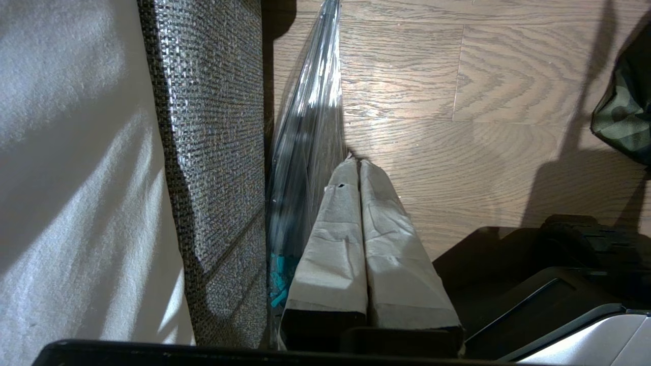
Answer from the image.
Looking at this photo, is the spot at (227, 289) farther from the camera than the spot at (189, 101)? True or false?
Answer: True.
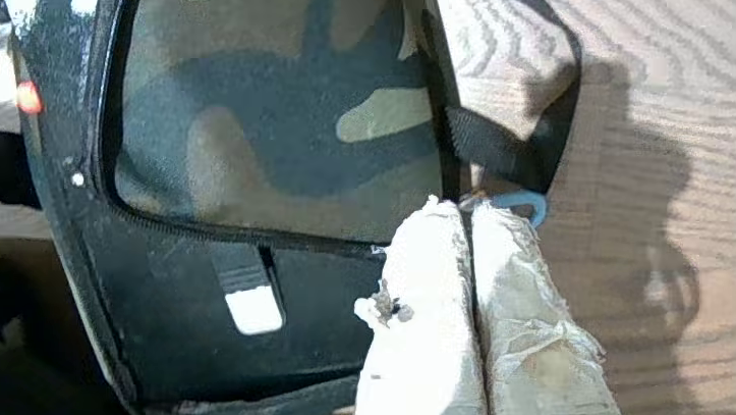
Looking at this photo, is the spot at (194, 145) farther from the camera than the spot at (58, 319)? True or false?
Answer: False.
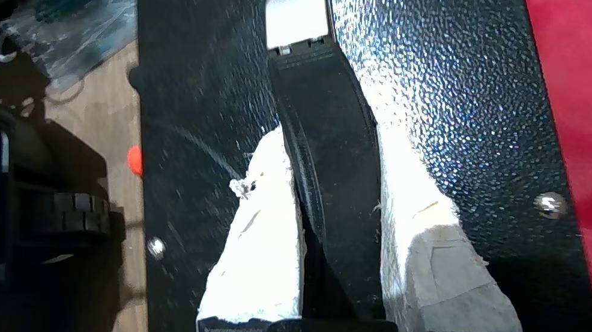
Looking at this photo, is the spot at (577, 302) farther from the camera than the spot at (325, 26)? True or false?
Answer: False.
